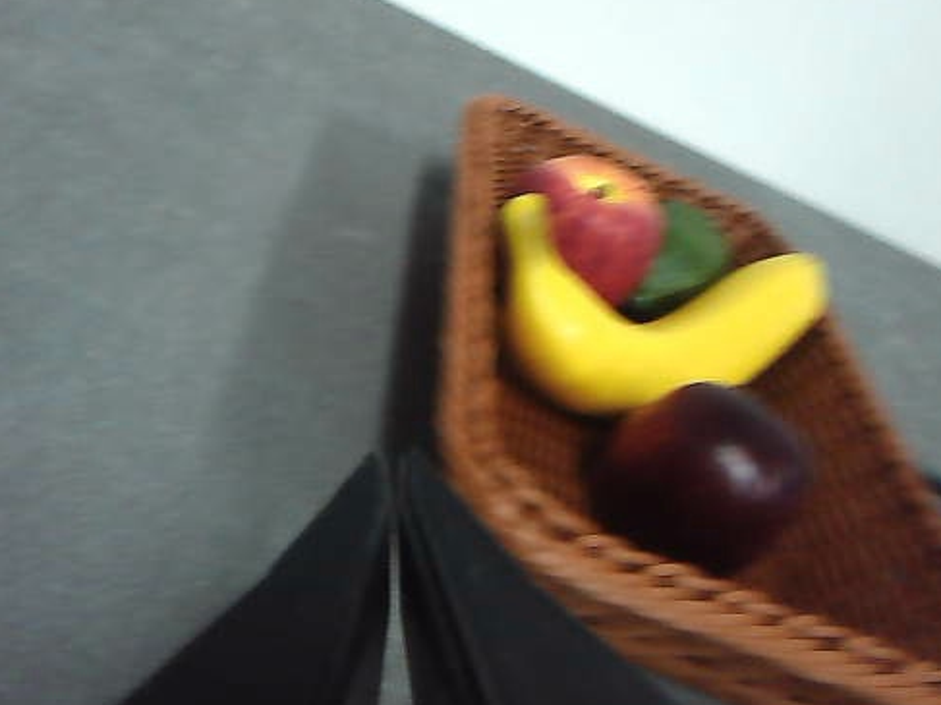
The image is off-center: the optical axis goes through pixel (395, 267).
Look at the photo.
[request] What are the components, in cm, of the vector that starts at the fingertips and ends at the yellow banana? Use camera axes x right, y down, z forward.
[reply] (7.4, 0.5, 20.2)
